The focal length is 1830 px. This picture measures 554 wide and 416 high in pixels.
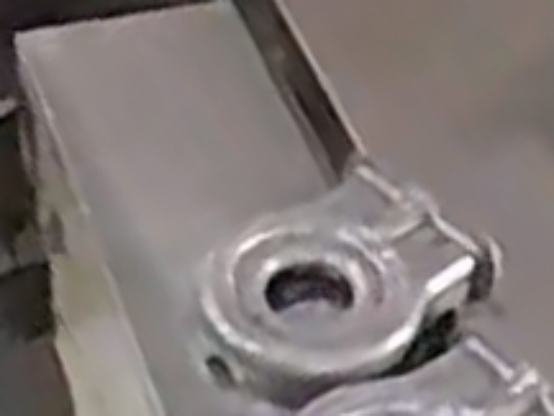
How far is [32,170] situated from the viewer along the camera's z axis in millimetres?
960

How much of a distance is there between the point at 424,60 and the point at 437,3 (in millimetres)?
34

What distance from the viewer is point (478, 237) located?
822 mm

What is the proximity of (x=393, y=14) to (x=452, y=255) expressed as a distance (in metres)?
0.278

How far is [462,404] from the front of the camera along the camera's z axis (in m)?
0.735

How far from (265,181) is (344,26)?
0.129 metres

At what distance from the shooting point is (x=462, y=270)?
2.686 ft

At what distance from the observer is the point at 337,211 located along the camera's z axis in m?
0.827

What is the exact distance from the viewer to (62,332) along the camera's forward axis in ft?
3.313

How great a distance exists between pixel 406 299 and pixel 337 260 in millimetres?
38

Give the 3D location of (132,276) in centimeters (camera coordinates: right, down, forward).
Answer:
(-7.8, 3.6, 97.7)

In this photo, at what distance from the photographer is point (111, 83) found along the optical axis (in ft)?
3.135

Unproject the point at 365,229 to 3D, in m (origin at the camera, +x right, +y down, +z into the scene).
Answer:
(0.038, 0.010, 0.800)

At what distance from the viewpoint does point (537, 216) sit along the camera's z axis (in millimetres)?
837

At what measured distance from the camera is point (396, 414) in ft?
2.430

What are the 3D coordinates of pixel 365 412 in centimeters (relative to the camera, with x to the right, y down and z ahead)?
(3.6, 8.3, 74.5)
